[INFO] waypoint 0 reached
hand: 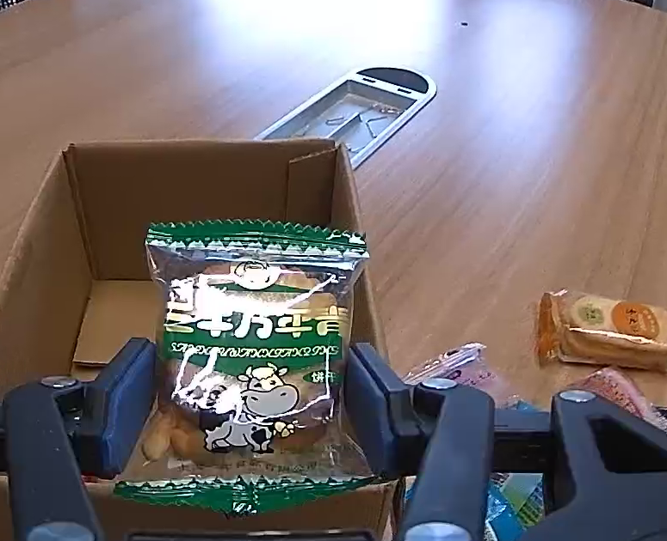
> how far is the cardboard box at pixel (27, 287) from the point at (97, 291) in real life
Around 10.9 cm, point to point.
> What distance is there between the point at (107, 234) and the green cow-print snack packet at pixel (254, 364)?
approx 25.3 cm
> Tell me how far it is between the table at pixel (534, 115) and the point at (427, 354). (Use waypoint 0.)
Around 31.5 cm, point to point.
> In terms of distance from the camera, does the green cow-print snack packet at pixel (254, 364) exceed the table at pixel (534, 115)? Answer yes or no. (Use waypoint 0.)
No.
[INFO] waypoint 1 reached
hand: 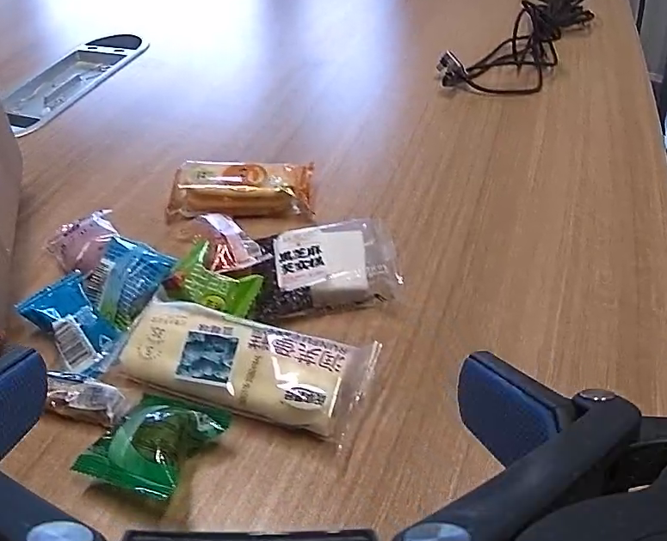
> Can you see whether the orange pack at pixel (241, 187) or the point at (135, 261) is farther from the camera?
The orange pack at pixel (241, 187).
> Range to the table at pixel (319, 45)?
Roughly 66.6 cm.
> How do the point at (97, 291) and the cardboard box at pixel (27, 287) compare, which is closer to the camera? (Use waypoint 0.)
The cardboard box at pixel (27, 287) is in front.
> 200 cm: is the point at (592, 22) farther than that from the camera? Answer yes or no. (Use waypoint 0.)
No.
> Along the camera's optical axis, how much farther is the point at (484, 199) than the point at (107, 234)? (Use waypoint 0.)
by 11.4 cm
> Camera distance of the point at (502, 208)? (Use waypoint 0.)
Depth: 46.8 cm.
